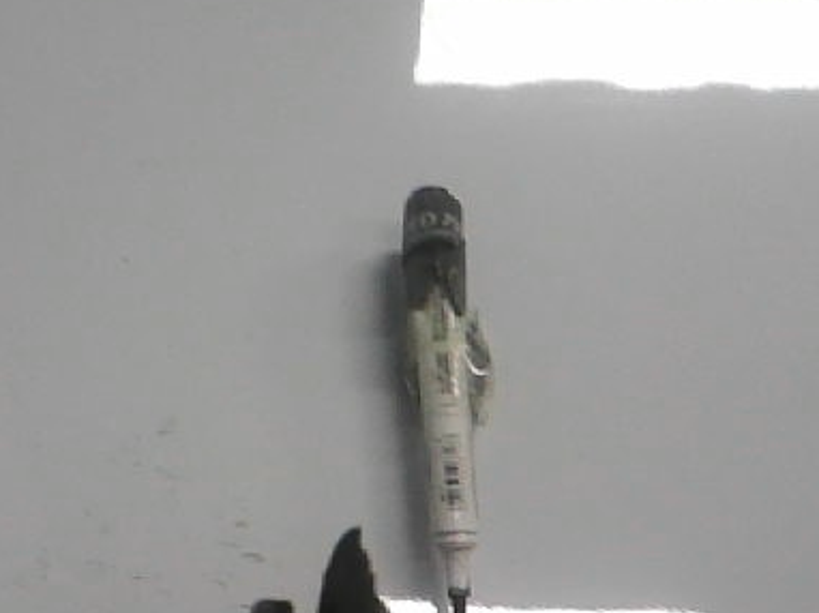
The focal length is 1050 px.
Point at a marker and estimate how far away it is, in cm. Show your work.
Pixel: (447, 352)
Edges: (438, 186), (466, 607)
Apparent size = √((466 - 438)² + (607 - 186)²) = 422 px
Physical size ≈ 13.4 cm
Distance from the camera = focal length × physical size / apparent size = 1050 × 13.4 / 422 = 33.3 cm
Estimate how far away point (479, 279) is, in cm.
36.1
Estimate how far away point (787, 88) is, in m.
0.378
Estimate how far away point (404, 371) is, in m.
0.347
